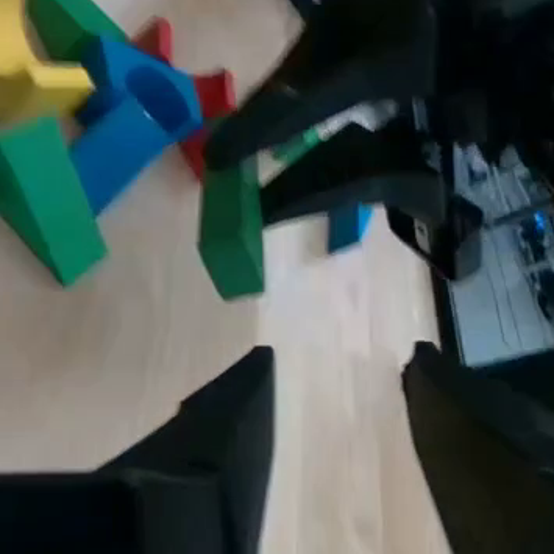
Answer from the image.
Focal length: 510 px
Question: how do i move the hand so it points straight at the long green block at (x=230, y=244), left/right and up/down
Answer: Left by 28 millimeters / up by 13 millimeters.

Question: how do i move the hand so it points straight at the yellow arch at (x=31, y=88), left/right and up/down
Answer: Left by 110 millimeters / up by 55 millimeters.

Question: Give the depth of the long green block at (x=230, y=244) relative to the camera.
Answer: Approximately 146 millimeters.

Question: How much further along its pointing direction must the tool tip go to reach the level of the yellow arch at (x=31, y=88)?
Answer: Approximately 110 millimeters.

